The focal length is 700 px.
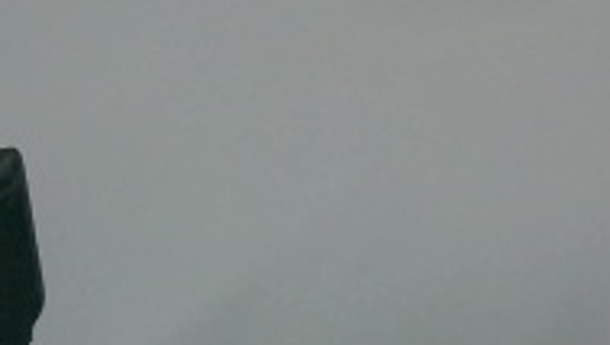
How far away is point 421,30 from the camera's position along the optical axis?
270 mm

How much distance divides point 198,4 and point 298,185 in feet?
0.416

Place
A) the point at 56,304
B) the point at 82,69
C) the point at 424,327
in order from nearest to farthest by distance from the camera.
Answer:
1. the point at 424,327
2. the point at 56,304
3. the point at 82,69

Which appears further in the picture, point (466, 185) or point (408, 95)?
point (408, 95)

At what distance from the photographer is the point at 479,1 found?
0.914 feet

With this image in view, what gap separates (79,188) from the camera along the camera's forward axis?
232mm

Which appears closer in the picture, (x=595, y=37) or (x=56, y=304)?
(x=56, y=304)

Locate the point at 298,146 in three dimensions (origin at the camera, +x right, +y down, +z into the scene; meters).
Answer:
(-0.002, -0.008, 0.231)

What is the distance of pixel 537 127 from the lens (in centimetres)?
22.1

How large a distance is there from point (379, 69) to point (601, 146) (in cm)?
8.3

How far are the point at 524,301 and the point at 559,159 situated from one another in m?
0.054

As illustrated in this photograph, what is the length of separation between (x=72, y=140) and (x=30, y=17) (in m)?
0.102

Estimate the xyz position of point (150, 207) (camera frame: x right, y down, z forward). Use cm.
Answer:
(-4.8, 1.1, 22.0)

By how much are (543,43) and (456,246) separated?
0.101 meters

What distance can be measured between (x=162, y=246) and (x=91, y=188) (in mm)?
40

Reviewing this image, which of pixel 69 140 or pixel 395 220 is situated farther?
pixel 69 140

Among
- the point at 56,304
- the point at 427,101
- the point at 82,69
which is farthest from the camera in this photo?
the point at 82,69

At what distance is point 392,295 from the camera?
183mm

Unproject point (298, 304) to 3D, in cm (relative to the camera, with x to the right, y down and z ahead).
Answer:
(-0.2, 3.5, 18.6)

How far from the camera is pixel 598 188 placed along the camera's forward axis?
0.199m

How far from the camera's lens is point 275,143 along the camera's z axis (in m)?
0.235

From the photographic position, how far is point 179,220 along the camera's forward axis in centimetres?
21.5

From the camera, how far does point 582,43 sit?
0.250 metres
